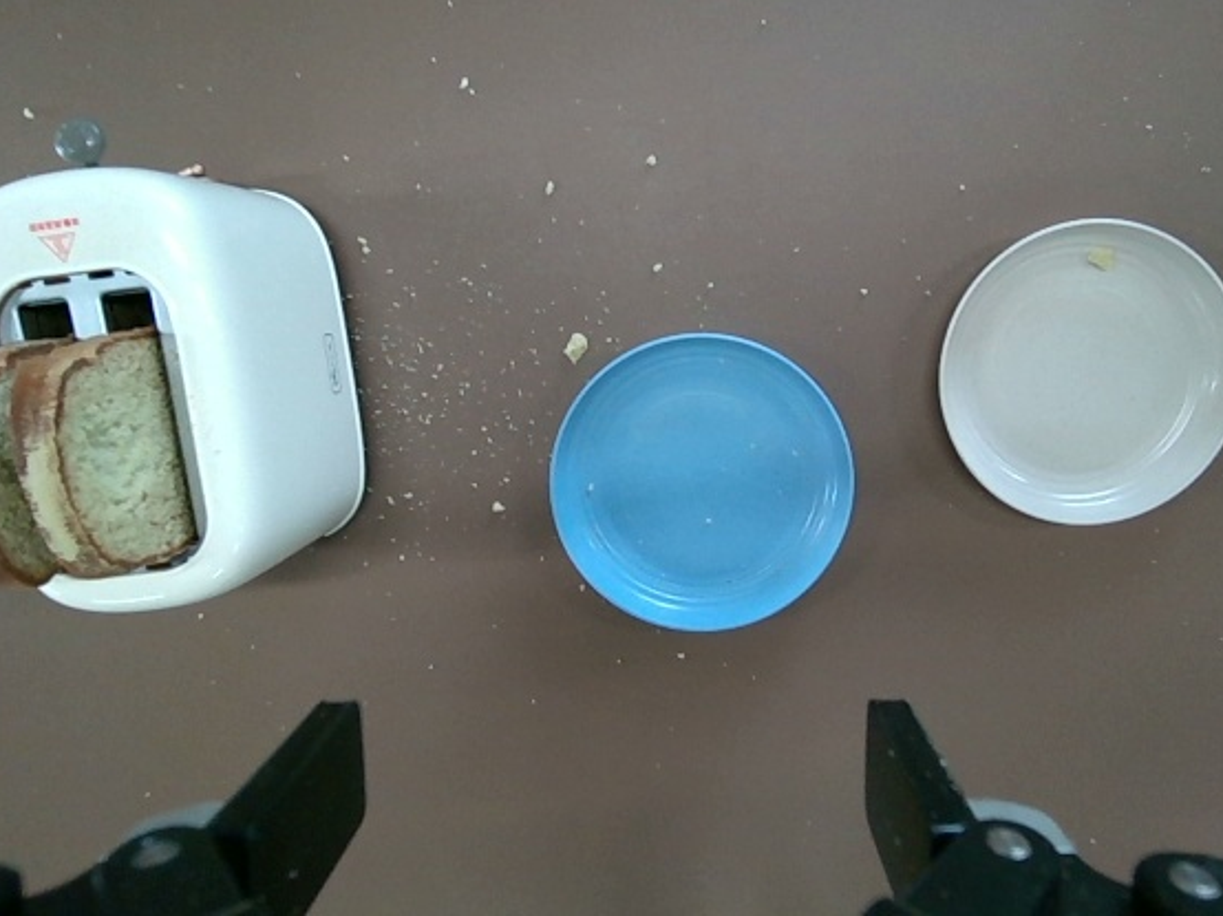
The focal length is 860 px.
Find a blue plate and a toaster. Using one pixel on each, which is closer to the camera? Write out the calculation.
Blue plate: at (700, 458), depth ≈ 57.1 cm
Toaster: at (78, 252), depth ≈ 40.6 cm
Depths: 40.6 < 57.1
Closer: toaster
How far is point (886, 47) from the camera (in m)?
0.545
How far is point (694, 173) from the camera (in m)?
0.556
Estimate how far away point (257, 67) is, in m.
0.551
